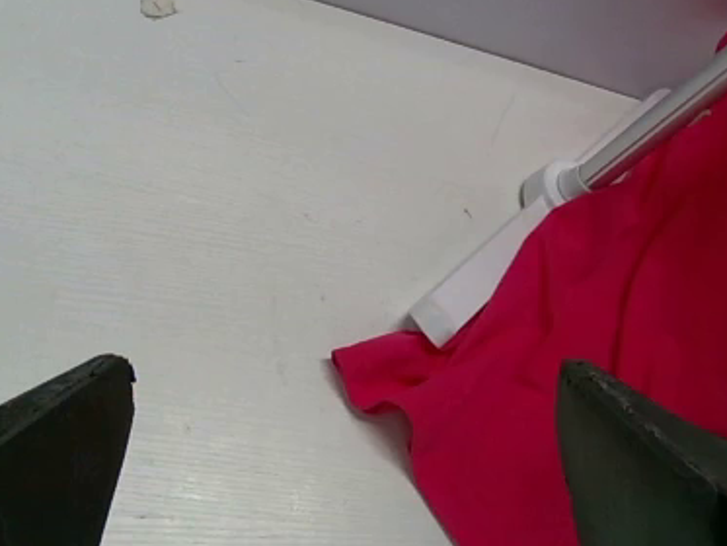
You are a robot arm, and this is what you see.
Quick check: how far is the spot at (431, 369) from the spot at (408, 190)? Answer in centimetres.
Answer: 14.4
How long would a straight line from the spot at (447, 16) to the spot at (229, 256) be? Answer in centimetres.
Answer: 29.0
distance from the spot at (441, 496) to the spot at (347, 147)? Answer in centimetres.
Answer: 25.2
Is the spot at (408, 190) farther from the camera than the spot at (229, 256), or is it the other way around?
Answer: spot at (408, 190)
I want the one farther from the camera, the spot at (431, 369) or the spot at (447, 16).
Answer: spot at (447, 16)
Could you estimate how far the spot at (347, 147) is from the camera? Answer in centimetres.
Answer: 55.1
